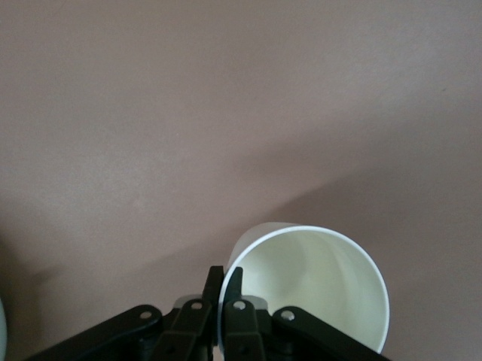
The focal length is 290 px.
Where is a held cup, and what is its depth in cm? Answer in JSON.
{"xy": [316, 277], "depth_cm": 19.7}
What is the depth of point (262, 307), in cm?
12.7
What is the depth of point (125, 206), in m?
0.30
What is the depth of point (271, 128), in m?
0.30
